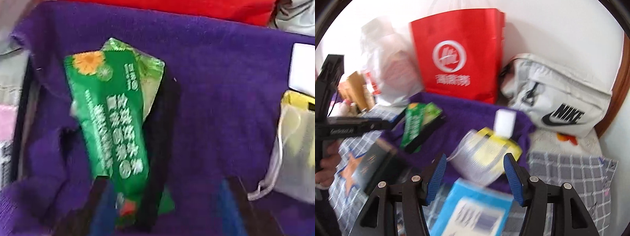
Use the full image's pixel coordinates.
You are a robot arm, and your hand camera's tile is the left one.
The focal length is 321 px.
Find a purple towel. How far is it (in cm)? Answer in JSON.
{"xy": [214, 76], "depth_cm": 30.7}
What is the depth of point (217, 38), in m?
0.315
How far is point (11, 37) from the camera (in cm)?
24.9
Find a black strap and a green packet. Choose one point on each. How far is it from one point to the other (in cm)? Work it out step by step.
Black strap: pixel (162, 154), depth: about 24.1 cm
Green packet: pixel (110, 118), depth: about 22.1 cm
Difference in the image plane: about 4.6 cm
Depth difference = 24.1 - 22.1 = 2.0 cm
Straight-line distance = sqrt(difference in the image plane^2 + depth difference^2) = sqrt(4.6^2 + 2.0^2) = 5.0 cm
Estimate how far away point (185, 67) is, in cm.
30.2
